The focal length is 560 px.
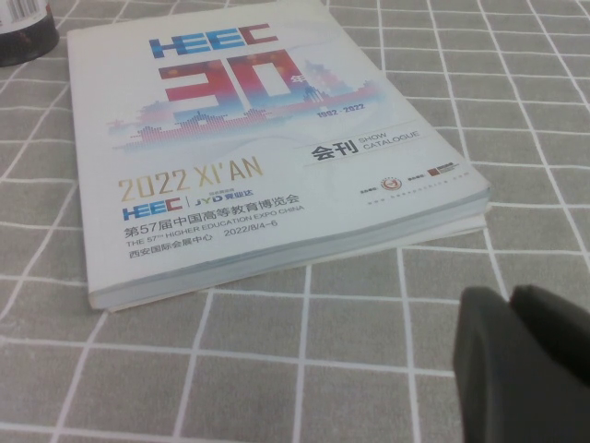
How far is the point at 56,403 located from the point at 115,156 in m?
0.15

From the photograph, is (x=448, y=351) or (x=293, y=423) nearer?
(x=293, y=423)

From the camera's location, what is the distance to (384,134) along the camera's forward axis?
1.125ft

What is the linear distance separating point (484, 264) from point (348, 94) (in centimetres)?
15.4

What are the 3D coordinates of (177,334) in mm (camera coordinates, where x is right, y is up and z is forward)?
(-51, -49, 258)

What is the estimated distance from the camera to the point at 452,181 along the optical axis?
0.31m

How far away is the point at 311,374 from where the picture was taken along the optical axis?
0.24 meters

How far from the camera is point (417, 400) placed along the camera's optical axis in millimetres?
233

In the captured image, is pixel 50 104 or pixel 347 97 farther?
pixel 50 104

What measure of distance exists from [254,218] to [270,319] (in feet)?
0.18

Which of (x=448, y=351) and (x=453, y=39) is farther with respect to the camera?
(x=453, y=39)

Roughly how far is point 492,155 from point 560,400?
304 millimetres

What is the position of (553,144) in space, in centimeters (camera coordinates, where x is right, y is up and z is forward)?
(17.3, 5.5, 36.7)

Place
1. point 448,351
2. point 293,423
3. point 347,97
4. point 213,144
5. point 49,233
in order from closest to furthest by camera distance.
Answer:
1. point 293,423
2. point 448,351
3. point 49,233
4. point 213,144
5. point 347,97

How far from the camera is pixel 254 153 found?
1.088 ft

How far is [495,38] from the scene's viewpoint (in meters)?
0.48

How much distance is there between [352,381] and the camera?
0.786ft

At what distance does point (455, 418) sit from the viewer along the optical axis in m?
0.23

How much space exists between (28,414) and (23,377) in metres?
0.02

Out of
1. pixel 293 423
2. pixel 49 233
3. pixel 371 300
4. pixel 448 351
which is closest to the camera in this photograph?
pixel 293 423

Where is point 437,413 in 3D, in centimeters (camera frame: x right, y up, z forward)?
(6.1, -7.6, 22.9)

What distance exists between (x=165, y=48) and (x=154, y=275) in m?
0.24

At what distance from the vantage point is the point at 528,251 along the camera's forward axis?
0.972 ft
